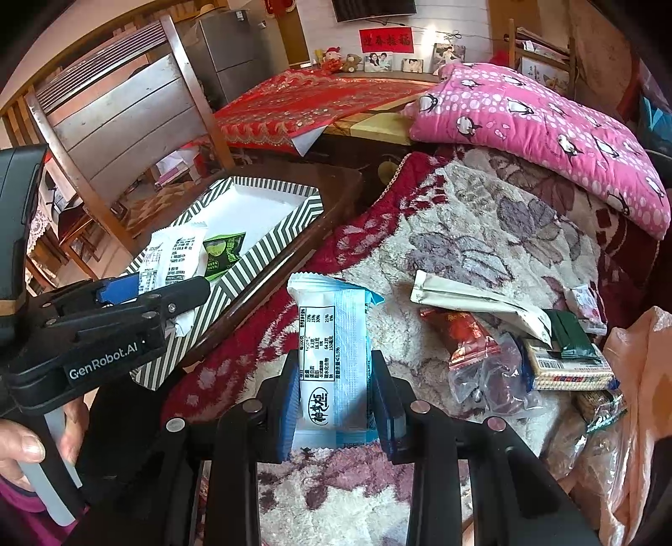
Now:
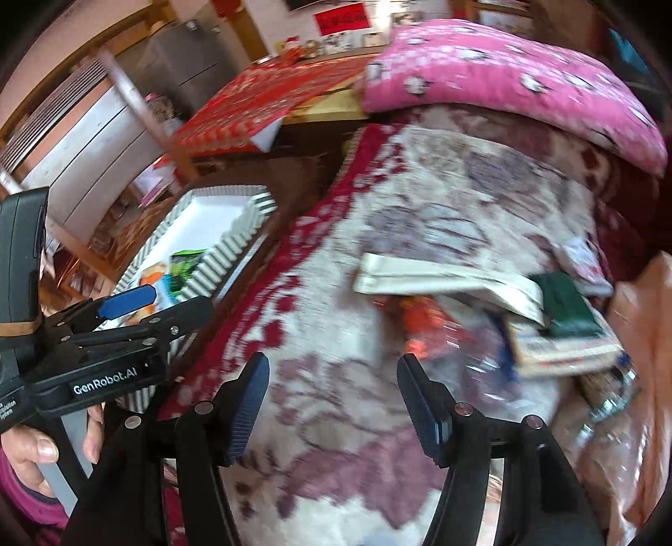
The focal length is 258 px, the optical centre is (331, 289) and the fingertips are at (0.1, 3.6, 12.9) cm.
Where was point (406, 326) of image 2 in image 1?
[451, 335]
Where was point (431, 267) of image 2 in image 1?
[470, 289]
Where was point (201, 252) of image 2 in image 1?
[238, 237]
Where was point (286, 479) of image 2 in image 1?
[321, 470]
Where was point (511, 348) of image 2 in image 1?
[530, 364]
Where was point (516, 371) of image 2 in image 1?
[533, 382]
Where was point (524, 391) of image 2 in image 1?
[538, 400]
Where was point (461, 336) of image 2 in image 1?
[494, 349]
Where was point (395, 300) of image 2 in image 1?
[439, 312]
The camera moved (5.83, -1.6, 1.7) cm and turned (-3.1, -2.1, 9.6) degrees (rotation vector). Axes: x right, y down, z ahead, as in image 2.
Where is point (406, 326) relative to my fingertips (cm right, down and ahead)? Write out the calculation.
Same point in image 1: (451, 335)
Lens distortion: too large to triangulate
Depth by eye ~ 17.7 cm
Right of the camera ~ 5.3 cm
Down from the camera ~ 2.6 cm
From the fingertips = (right, down, depth) - fingertips = (5.3, 2.6, 17.7) - (0.1, 3.6, 12.9) = (5.2, -1.0, 4.8) cm
If I closed now, would that point be between the fingertips? no
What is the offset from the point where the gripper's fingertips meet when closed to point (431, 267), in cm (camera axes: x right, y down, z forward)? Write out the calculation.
Same point in image 1: (470, 289)
Lens distortion: too large to triangulate
Depth by eye ~ 19.3 cm
Right of the camera ~ 7.8 cm
Down from the camera ~ -1.8 cm
From the fingertips = (right, down, depth) - fingertips = (7.8, -1.8, 19.3) - (0.1, 3.6, 12.9) = (7.7, -5.4, 6.4) cm
If I closed now, would that point be between the fingertips? no
